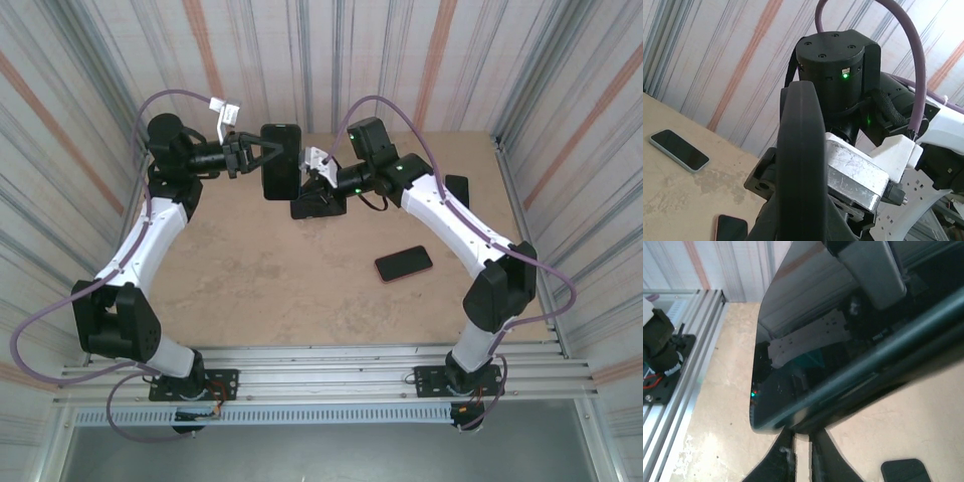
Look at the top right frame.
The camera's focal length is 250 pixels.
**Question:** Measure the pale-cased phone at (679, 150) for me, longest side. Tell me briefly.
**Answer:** The longest measurement of the pale-cased phone at (679, 150) is around 15.2 centimetres.

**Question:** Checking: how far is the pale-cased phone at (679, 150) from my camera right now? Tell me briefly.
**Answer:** The estimated depth of the pale-cased phone at (679, 150) from the camera is 64.0 centimetres.

